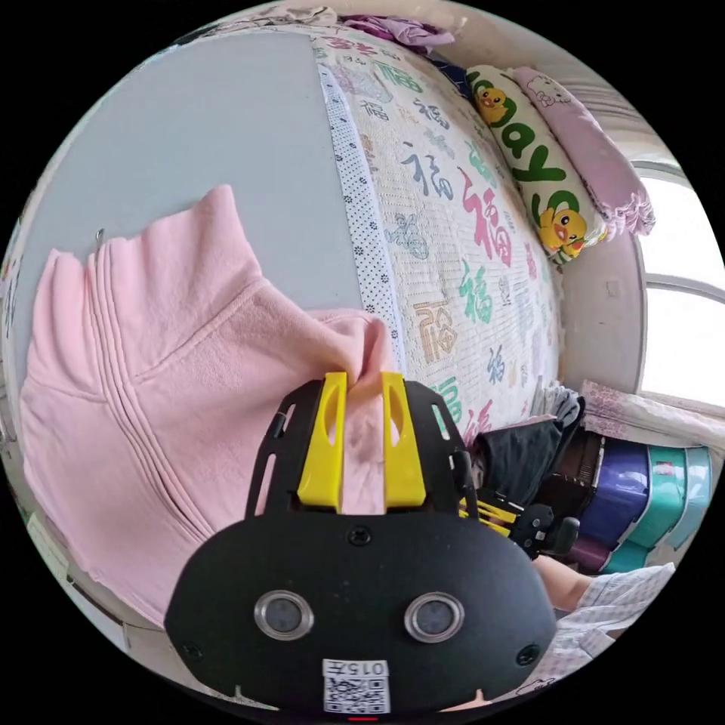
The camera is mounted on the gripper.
For this image, is the point at (x=320, y=523) less than 90 mm away from the camera? Answer yes or no. Answer: Yes
